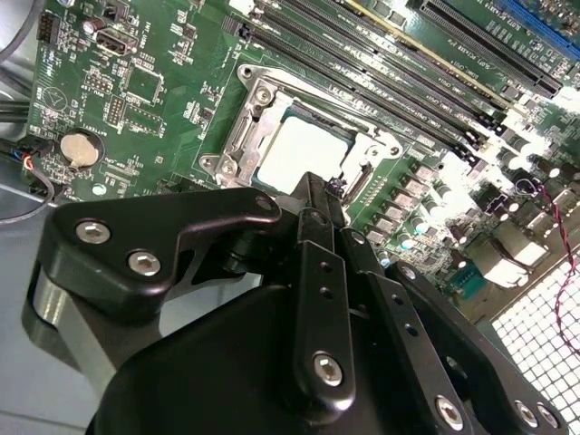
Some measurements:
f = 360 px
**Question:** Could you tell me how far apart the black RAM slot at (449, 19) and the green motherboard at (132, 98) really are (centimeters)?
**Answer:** 16.2 cm.

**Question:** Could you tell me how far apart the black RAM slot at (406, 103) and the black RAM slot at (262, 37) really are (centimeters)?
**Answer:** 8.3 cm.

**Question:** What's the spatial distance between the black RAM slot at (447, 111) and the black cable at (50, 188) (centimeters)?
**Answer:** 22.6 cm.

